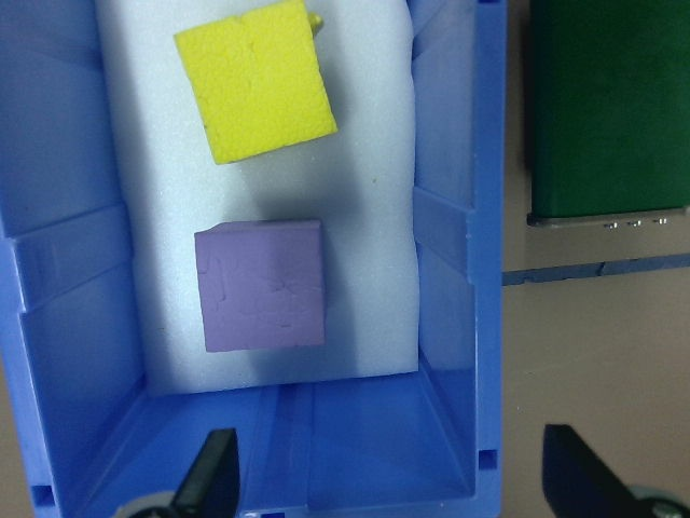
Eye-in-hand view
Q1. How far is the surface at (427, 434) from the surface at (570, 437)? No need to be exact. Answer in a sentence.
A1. The distance of the surface at (427, 434) from the surface at (570, 437) is about 15 centimetres.

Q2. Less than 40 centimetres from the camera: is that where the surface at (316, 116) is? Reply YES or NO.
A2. YES

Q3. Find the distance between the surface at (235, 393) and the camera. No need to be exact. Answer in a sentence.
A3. Relative to the camera, the surface at (235, 393) sits at a depth of 32 centimetres.

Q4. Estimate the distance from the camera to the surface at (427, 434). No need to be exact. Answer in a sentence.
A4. Along the camera's viewing axis, the surface at (427, 434) is 27 centimetres out.

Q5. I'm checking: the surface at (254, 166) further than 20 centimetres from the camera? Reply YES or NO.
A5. YES

